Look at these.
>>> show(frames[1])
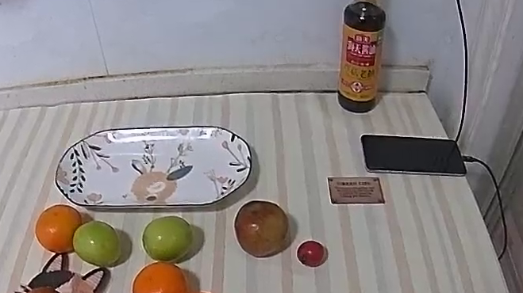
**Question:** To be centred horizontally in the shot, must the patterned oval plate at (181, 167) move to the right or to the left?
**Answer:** right

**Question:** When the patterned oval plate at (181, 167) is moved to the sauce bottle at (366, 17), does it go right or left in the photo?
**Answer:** right

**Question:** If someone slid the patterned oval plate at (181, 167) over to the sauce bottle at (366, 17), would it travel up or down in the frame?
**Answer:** up

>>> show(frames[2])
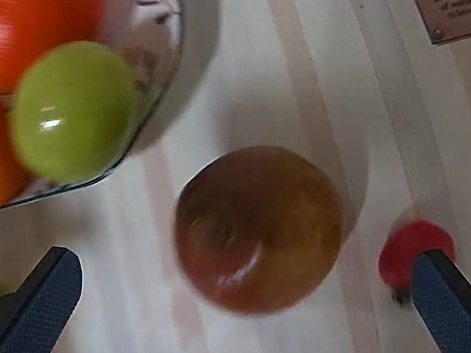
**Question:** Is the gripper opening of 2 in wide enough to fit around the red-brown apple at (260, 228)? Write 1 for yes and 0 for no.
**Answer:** 0

